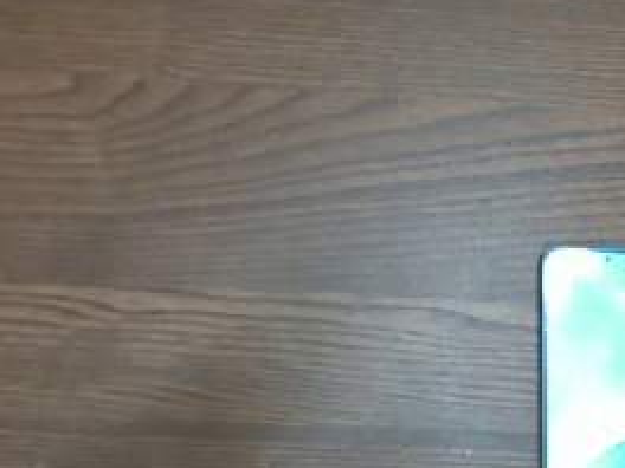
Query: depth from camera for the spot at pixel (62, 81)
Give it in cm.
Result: The spot at pixel (62, 81) sits about 47 cm away.
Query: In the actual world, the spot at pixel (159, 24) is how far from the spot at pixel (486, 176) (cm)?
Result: Straight line: 21 cm.
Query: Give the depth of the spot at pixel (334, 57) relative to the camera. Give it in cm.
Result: That's 46 cm.
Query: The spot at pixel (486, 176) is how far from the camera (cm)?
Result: 45 cm.
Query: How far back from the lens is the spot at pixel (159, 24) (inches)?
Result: The depth is 19 in.
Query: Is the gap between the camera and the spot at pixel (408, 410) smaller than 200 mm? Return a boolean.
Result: false
